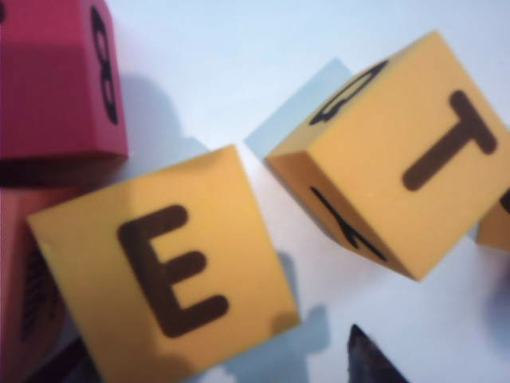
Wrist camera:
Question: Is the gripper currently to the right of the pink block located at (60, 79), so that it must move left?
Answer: Yes.

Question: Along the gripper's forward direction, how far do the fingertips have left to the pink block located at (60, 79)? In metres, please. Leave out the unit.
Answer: 0.017

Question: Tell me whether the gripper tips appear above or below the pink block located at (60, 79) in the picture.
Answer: Below.

